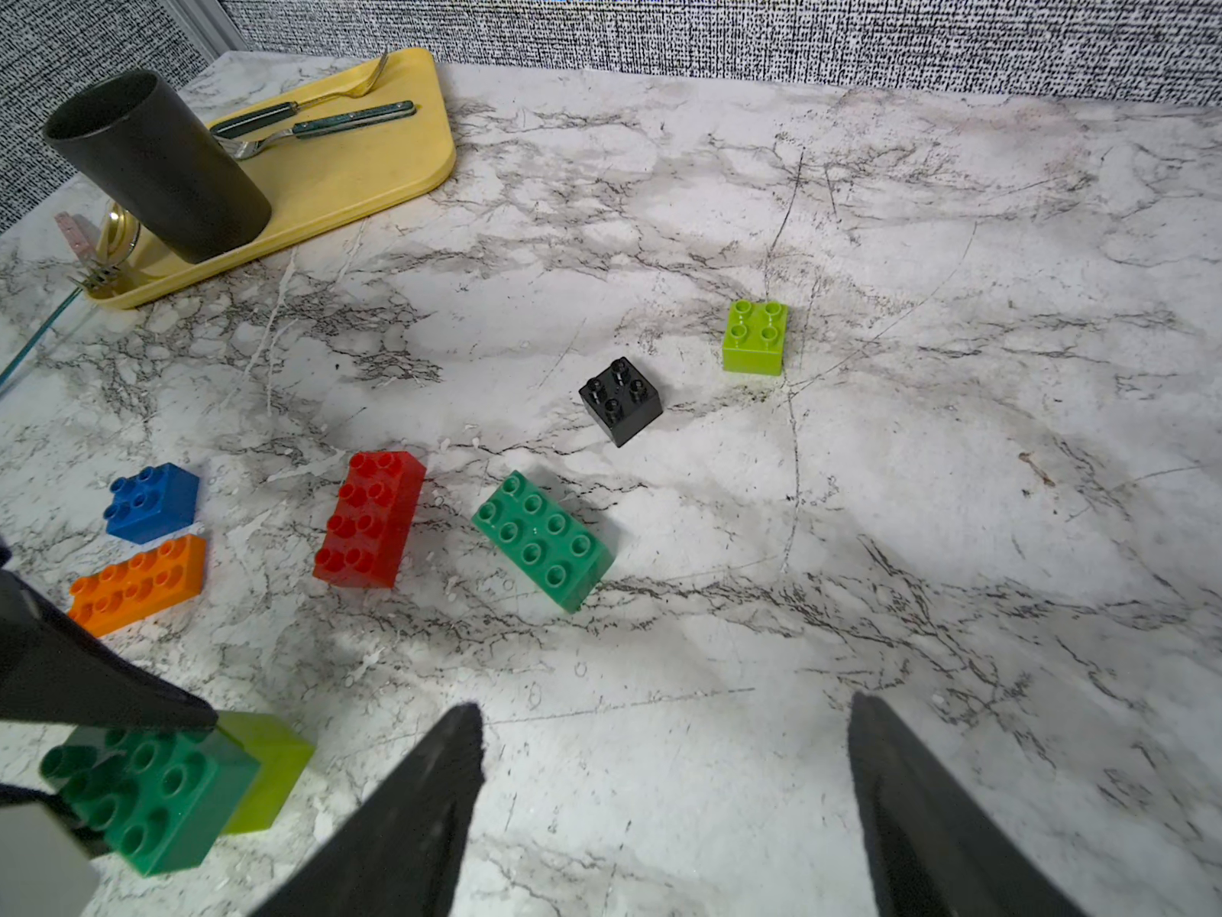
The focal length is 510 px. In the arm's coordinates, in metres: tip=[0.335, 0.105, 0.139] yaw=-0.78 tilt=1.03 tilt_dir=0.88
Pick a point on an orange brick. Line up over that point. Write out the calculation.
Orange brick: pixel (147, 584)
Going straight down, the gripper lands at: (709, 765)
Error right in the picture ≈ -0.297 m
Error up in the picture ≈ 0.075 m
Picture right, in the arm's axes = (cos(yaw), sin(yaw)) = (cos(-0.78), sin(-0.78)) = (0.711, -0.703)
Picture up, in the arm's axes = (-sin(yaw), cos(yaw)) = (0.703, 0.711)
Move = error right · picture right + error up · picture up = -0.297 · (0.711, -0.703) + 0.075 · (0.703, 0.711) = (-0.158, 0.262) m
New position = tip + move = (0.335, 0.105) + (-0.158, 0.262) = (0.177, 0.367) m
Length of the move = √((-0.158)² + 0.262²) = 0.306 m
Lined up before moving (within 0.02 m)? 0.306 ≥ 0.02, so no
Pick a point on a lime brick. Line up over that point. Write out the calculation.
Lime brick: pixel (260, 733)
Going straight down, the gripper lands at: (709, 765)
Error right in the picture ≈ -0.187 m
Error up in the picture ≈ 0.009 m
Picture right, in the arm's axes = (cos(yaw), sin(yaw)) = (cos(-0.78), sin(-0.78)) = (0.711, -0.703)
Picture up, in the arm's axes = (-sin(yaw), cos(yaw)) = (0.703, 0.711)
Move = error right · picture right + error up · picture up = -0.187 · (0.711, -0.703) + 0.009 · (0.703, 0.711) = (-0.127, 0.138) m
New position = tip + move = (0.335, 0.105) + (-0.127, 0.138) = (0.208, 0.243) m
Length of the move = √((-0.127)² + 0.138²) = 0.188 m
Lined up before moving (within 0.02 m)? 0.188 ≥ 0.02, so no
